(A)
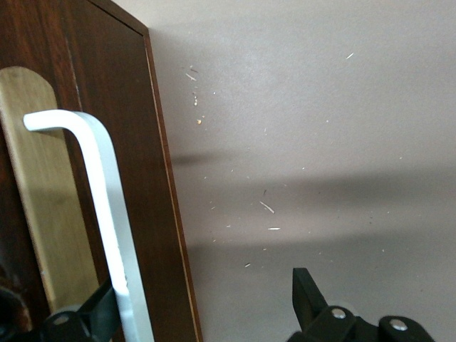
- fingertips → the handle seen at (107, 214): 0.075 m
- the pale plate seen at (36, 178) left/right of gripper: Left
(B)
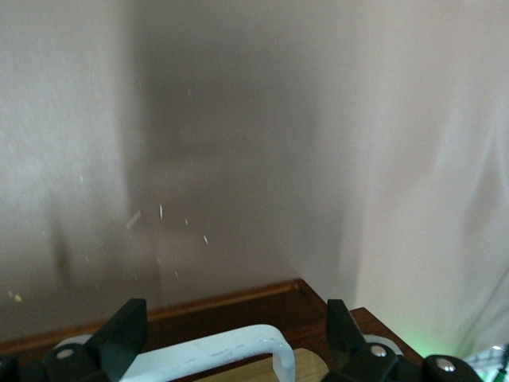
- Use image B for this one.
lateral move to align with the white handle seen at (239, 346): Right by 0.003 m
